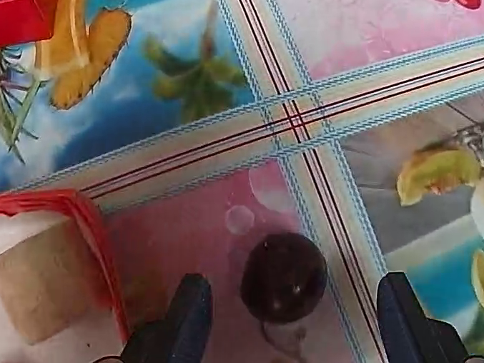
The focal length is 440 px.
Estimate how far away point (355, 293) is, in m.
0.146
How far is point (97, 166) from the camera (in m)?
0.144
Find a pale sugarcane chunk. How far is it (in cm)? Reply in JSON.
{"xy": [47, 280], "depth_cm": 10.0}
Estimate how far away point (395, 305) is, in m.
0.101
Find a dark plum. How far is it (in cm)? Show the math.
Position in the image: (285, 270)
Opposite edges: (283, 233), (283, 323)
Size in the image = 323 - 233 = 90 px
Physical size: about 2.7 cm
Distance from the camera = focal length * physical size / size in the image = 440 * 2.7 / 90 = 13.2 cm
